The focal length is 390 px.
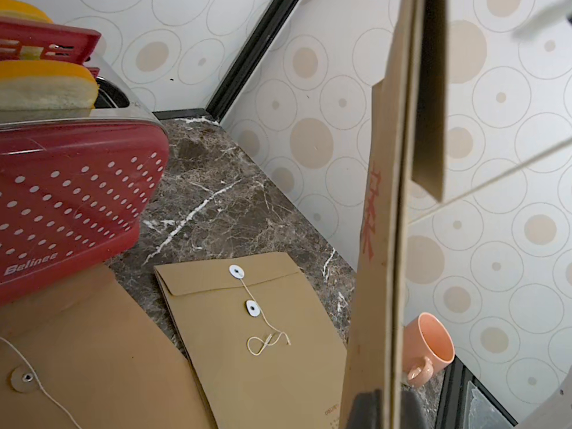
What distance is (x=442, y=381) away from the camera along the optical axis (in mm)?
734

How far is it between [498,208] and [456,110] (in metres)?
0.20

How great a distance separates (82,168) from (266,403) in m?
0.33

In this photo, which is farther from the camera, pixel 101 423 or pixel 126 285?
pixel 126 285

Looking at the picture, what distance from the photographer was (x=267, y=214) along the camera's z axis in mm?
767

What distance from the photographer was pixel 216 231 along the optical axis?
26.45 inches

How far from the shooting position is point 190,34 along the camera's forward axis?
0.73m

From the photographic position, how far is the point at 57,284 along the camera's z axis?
48.3 centimetres

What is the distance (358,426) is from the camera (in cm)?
8.0

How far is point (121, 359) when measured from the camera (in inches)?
18.54

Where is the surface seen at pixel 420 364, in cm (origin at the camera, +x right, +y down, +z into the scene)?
(22.1, 23.0, 61.6)

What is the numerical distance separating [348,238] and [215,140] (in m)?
0.34

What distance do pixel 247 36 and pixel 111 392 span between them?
64.0 centimetres

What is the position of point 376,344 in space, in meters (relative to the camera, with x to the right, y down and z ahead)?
(0.019, 0.025, 0.081)

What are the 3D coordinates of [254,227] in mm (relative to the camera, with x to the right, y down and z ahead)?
(-47, 21, 727)

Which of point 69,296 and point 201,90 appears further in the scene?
point 201,90

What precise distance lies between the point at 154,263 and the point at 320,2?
553mm

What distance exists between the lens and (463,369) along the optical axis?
0.80 metres

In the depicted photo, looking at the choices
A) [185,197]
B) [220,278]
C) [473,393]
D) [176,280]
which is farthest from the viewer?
[473,393]

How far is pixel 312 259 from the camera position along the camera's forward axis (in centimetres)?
75.7

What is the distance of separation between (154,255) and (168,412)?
19.3 centimetres

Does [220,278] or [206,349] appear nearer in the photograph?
[206,349]

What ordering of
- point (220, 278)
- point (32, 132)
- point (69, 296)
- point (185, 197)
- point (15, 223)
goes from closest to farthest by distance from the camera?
point (32, 132)
point (15, 223)
point (69, 296)
point (220, 278)
point (185, 197)
